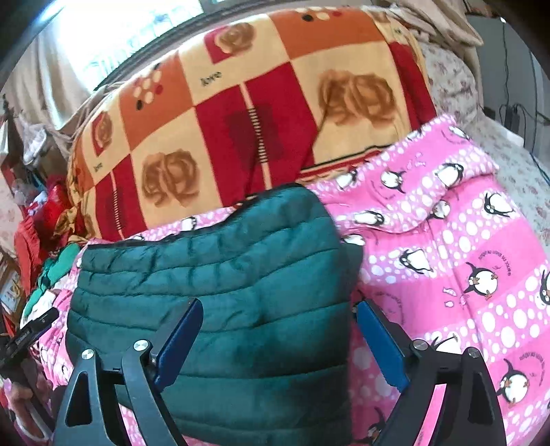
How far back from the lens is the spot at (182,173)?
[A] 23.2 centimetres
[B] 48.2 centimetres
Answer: B
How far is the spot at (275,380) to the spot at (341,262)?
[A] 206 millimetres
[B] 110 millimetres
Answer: B
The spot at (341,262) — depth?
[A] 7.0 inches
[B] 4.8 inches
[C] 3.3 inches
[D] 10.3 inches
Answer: A
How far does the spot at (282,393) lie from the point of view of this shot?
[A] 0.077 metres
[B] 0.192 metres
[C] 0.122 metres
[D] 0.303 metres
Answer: C
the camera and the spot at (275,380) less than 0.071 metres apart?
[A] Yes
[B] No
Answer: B
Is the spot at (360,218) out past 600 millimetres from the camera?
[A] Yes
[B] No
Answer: B
